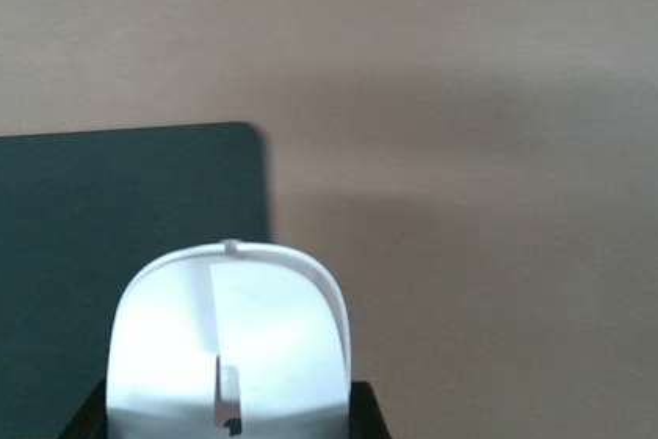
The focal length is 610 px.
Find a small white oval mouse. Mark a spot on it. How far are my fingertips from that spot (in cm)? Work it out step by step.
Where the fingertips would meet: at (233, 430), depth ~ 16.4 cm
Small white oval mouse: at (229, 367), depth ~ 13.1 cm
Ahead = object depth - fingertip depth = 13.1 - 16.4 = -3.3 cm
Right of the fingertips ~ 0.1 cm
Down from the fingertips ~ -2.6 cm
Total distance = sqrt(ahead**2 + right**2 + down**2) = sqrt((-3.3)**2 + 0.1**2 + (-2.6)**2) = 4.2 cm
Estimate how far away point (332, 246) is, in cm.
26.1
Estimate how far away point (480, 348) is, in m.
0.272
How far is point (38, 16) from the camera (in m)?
0.240
